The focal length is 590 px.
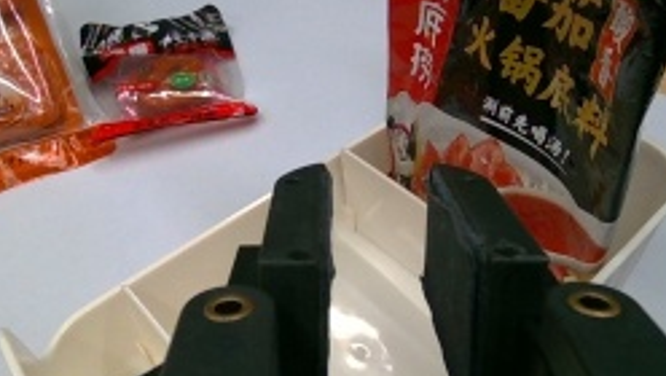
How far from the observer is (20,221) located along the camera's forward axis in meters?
0.353

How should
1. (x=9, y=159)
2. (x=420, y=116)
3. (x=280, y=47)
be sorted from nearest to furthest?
1. (x=420, y=116)
2. (x=9, y=159)
3. (x=280, y=47)

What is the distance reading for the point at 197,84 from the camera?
40.9cm

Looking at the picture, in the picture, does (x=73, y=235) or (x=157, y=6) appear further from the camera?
(x=157, y=6)

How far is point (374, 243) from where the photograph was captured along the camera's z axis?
1.024 feet

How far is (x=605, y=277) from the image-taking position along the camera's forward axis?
0.620 ft

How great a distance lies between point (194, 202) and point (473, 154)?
0.607 feet

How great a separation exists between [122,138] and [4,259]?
0.367ft

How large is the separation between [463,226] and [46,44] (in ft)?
1.262

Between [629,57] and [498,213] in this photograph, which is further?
[629,57]

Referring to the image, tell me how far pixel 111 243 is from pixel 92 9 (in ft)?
0.997

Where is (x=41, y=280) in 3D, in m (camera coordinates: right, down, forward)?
(-0.160, 0.051, 0.320)

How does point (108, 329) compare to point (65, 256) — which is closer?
point (108, 329)

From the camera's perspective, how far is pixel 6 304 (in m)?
0.309

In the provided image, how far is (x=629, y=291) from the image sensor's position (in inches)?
11.49

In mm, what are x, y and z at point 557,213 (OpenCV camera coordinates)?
(79, 9, 207)

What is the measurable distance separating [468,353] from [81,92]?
39.4cm

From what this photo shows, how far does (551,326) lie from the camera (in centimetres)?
6.8

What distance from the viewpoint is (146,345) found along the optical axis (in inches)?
9.91

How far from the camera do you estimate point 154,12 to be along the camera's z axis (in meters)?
0.534

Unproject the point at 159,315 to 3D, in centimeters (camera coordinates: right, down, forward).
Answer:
(-7.7, 5.7, 26.0)

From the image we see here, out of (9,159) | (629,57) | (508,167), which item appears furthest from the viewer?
(9,159)

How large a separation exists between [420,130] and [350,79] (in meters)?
0.178
